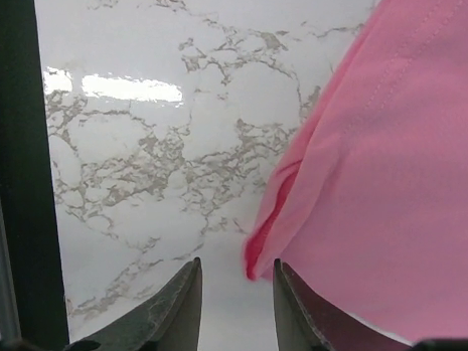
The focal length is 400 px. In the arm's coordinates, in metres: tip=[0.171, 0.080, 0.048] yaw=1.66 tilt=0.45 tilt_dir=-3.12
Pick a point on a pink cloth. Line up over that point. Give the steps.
Pink cloth: pixel (414, 204)
Where the gripper would land: (233, 228)
Error right in the picture ≈ 0.085 m
Error up in the picture ≈ 0.011 m
Picture right, in the arm's axes = (cos(yaw), sin(yaw)) = (cos(1.66), sin(1.66)) = (-0.089, 0.996)
Picture up, in the arm's axes = (-sin(yaw), cos(yaw)) = (-0.996, -0.089)
Move = error right × picture right + error up × picture up = 0.085 × (-0.089, 0.996) + 0.011 × (-0.996, -0.089) = (-0.019, 0.084) m
New position = tip + move = (0.171, 0.080) + (-0.019, 0.084) = (0.152, 0.164) m
Length of the move = √((-0.019)² + 0.084²) = 0.086 m
Lined up already (within 0.02 m)? 0.086 ≥ 0.02, so no
